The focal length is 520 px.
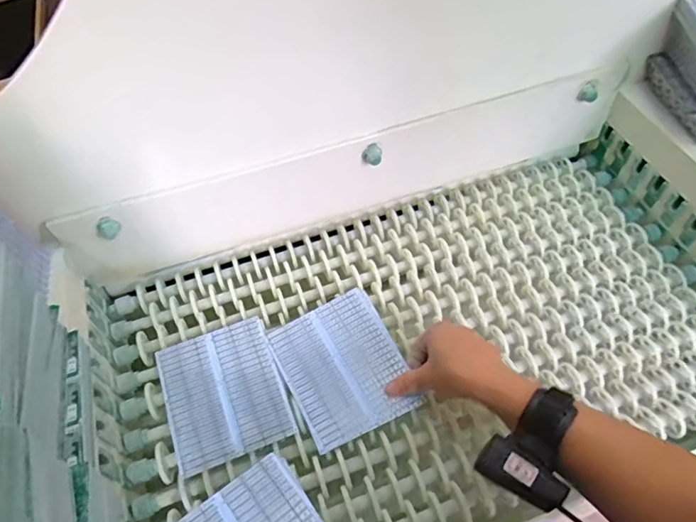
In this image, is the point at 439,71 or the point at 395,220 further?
the point at 439,71

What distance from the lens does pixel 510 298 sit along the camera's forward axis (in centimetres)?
62.0

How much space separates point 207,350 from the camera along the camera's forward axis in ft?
1.91

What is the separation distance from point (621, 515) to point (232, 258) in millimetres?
490

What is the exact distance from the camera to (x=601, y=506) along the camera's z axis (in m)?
0.42

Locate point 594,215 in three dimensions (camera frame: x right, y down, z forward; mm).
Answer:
(323, -59, 683)

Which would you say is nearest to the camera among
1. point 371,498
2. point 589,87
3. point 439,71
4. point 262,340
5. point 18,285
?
point 18,285

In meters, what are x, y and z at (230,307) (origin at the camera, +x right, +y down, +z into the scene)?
(-0.144, 0.057, 0.640)

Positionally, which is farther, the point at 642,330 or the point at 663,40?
the point at 663,40

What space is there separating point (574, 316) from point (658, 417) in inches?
5.24

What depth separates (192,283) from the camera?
2.141ft

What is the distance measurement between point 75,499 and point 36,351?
0.372 feet

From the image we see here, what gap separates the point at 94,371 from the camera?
1.758 feet

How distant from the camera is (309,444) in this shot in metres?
0.53

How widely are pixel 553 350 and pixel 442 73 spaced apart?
57.5 centimetres

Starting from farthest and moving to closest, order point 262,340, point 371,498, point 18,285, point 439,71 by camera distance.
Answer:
point 439,71, point 262,340, point 371,498, point 18,285

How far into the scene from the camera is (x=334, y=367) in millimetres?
559

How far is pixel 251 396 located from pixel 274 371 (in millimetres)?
35

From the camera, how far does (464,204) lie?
0.70 m

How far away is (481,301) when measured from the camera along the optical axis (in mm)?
630

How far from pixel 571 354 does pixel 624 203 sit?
269 millimetres

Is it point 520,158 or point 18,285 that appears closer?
point 18,285

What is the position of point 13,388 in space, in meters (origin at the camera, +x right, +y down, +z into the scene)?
(-0.212, 0.081, 0.333)
